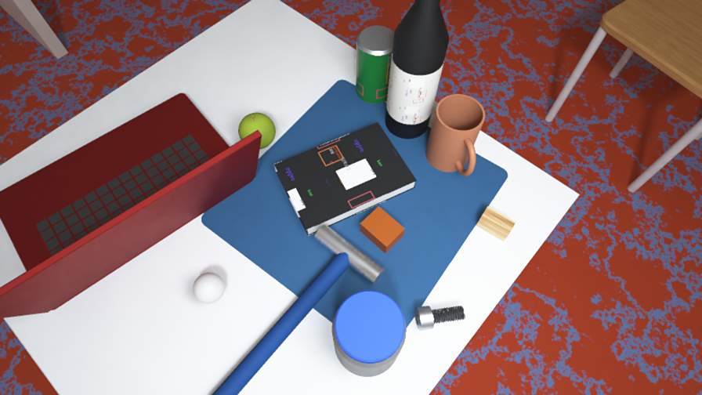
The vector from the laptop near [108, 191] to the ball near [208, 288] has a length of 0.250m.
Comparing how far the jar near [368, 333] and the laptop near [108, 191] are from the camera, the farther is the laptop.
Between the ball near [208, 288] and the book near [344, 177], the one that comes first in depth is the ball.
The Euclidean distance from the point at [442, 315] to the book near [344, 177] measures 0.252m.
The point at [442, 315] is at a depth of 0.598m.
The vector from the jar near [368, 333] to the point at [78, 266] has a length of 0.337m.
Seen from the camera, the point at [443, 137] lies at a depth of 0.663m.
